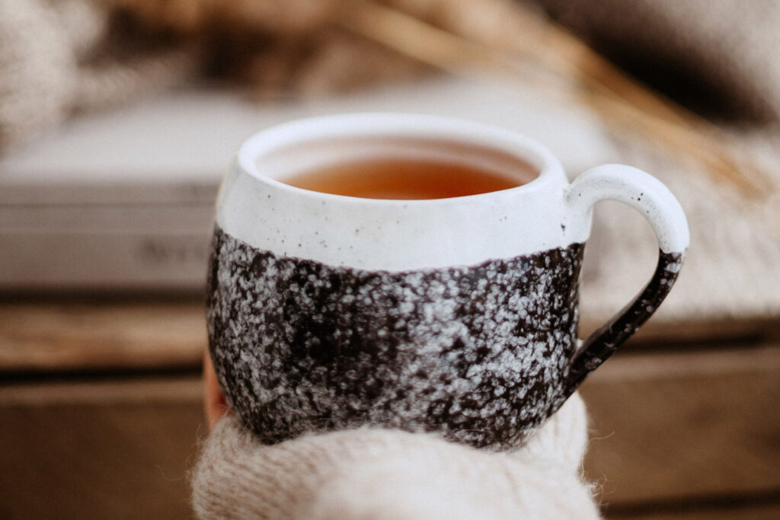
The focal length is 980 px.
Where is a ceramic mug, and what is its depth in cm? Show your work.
Position in the image: (414, 285)
Edge pixels: (212, 297), (679, 266)
Apparent size = sqrt((679 - 212)**2 + (297 - 266)**2) = 468 px
True size ~ 11.5 cm
Depth = focal length * true size / apparent size = 980 * 11.5 / 468 = 24.1 cm
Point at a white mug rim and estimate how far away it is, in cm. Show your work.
Position in the image: (400, 131)
Edge pixels: (241, 145), (559, 161)
Apparent size = sqrt((559 - 241)**2 + (161 - 145)**2) = 318 px
True size ~ 9.1 cm
Depth = focal length * true size / apparent size = 980 * 9.1 / 318 = 28.0 cm
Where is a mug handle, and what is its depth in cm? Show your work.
Position in the image: (666, 267)
Edge pixels: (565, 398), (638, 169)
Apparent size = sqrt((638 - 565)**2 + (398 - 169)**2) = 240 px
True size ~ 6.0 cm
Depth = focal length * true size / apparent size = 980 * 6.0 / 240 = 24.5 cm
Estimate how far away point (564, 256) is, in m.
0.246
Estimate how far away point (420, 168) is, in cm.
29.3
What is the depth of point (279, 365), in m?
0.240
